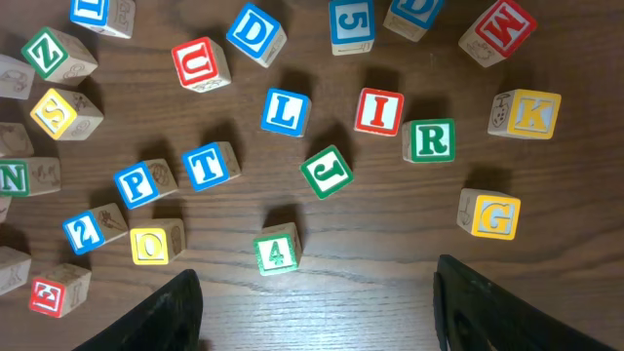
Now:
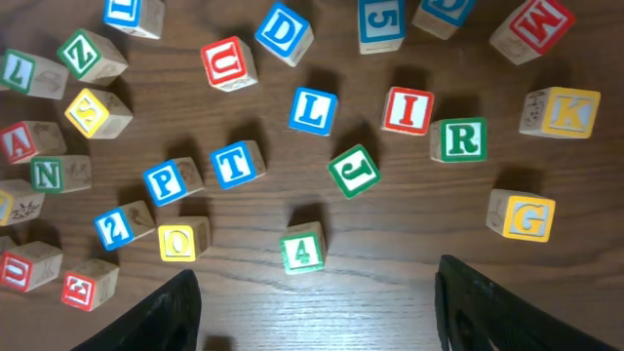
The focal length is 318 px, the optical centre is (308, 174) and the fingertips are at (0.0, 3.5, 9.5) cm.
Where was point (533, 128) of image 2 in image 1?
[500, 129]
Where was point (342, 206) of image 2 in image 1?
[317, 206]
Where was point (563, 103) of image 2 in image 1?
[526, 105]
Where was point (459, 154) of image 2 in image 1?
[429, 154]
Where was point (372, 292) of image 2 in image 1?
[348, 291]
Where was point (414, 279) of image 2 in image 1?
[390, 278]
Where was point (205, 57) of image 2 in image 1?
[176, 57]
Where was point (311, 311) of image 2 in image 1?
[287, 312]
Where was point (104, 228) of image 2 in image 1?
[74, 232]
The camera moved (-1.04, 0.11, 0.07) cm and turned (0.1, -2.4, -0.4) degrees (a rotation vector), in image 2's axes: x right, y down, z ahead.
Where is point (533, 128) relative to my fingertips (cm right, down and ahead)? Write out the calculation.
Same point in image 1: (500, 129)
Lens distortion: small, but the shift is too small to rely on once the turn is undone
Depth ~ 21.8 cm
Right of the camera ~ 15.7 cm
Down from the camera ~ -3.2 cm
Offset = (right, down, depth) - fingertips = (15.7, -3.2, 21.8) - (0.0, 3.5, 9.5) = (15.7, -6.7, 12.3) cm
Between the fingers? no
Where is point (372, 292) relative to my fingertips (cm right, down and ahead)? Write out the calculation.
Same point in image 1: (348, 291)
Lens distortion: small, but the shift is too small to rely on once the turn is undone
Depth ~ 26.7 cm
Right of the camera = (x - centre x) * depth / focal length = (372 - 308) * 26.7 / 318 = 5.4 cm
Down from the camera = (y - centre y) * depth / focal length = (292 - 174) * 26.7 / 318 = 9.9 cm
Offset = (right, down, depth) - fingertips = (5.4, 9.9, 26.7) - (0.0, 3.5, 9.5) = (5.4, 6.4, 17.2) cm
Between the fingers? no
